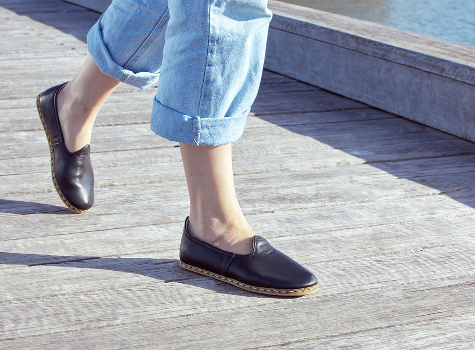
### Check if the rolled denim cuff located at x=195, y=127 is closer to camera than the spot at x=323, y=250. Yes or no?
yes

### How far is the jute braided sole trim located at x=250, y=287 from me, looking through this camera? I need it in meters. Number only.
1.46

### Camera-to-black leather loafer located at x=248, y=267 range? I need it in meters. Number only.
1.47

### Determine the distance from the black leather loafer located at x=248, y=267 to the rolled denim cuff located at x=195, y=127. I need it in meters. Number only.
0.26

